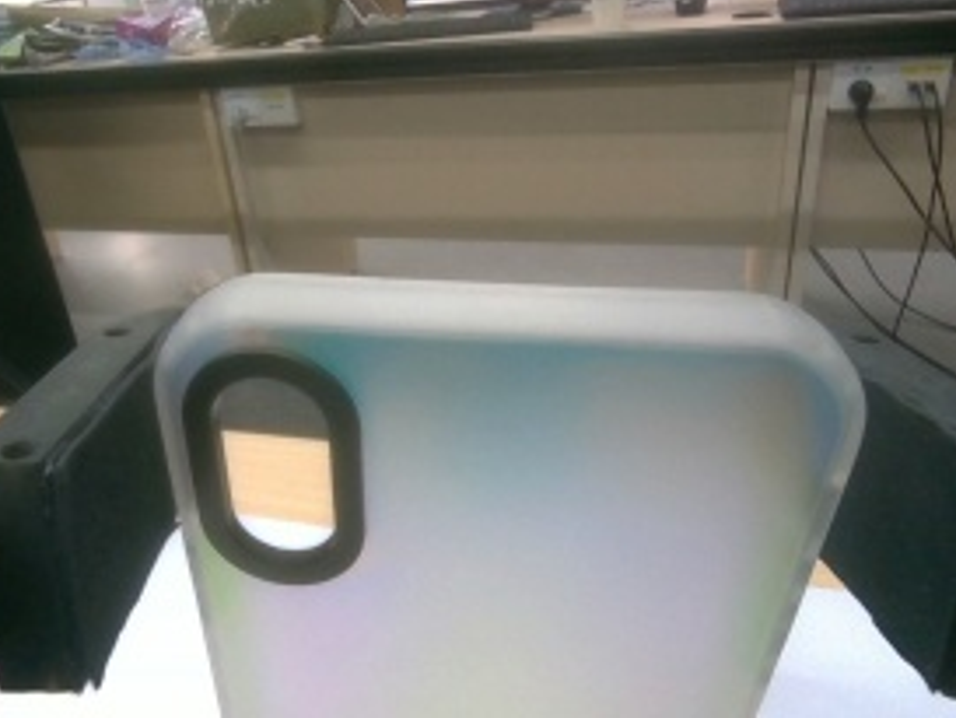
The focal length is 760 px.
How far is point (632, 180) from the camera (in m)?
1.514
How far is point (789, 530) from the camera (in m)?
0.077
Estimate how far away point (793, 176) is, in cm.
140.0
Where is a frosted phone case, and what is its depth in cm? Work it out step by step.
Position in the image: (593, 457)
Opposite edges: (180, 497), (838, 497)
Apparent size = 838 - 180 = 658 px
Actual size ≈ 6.8 cm
Depth = focal length × actual size / apparent size = 760 × 6.8 / 658 = 7.9 cm
